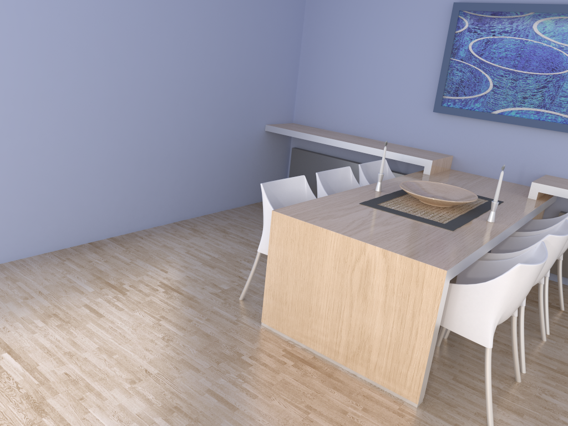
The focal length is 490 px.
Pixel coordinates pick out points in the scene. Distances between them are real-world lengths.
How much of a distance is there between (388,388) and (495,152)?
2.54 metres

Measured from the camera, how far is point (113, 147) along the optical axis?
3780 mm

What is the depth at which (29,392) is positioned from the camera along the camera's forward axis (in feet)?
7.18

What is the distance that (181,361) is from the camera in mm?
2512

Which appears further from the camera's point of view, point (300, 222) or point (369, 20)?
point (369, 20)

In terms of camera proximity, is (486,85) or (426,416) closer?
(426,416)

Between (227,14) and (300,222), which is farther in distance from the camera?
(227,14)

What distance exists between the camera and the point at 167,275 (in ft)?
11.2

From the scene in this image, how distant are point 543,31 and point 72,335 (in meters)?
3.85

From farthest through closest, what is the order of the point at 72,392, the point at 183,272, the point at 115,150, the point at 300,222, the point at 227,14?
the point at 227,14, the point at 115,150, the point at 183,272, the point at 300,222, the point at 72,392

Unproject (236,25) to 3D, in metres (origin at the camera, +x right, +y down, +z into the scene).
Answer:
(-0.43, -1.68, 4.42)

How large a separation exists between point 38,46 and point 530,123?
11.8 feet

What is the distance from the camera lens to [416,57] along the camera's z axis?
4434 millimetres

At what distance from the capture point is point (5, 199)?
10.7 feet

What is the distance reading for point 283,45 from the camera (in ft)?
16.3

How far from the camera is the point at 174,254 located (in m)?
3.79

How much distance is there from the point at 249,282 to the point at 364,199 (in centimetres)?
89

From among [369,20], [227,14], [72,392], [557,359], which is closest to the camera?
[72,392]

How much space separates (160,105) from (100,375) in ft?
7.70

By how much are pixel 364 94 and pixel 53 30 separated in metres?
2.80

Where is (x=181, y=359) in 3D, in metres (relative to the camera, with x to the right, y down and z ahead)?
(-0.53, 0.75, 2.53)

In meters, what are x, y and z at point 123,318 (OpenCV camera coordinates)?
(-0.93, 0.61, 2.84)

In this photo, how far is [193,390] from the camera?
2.31 m
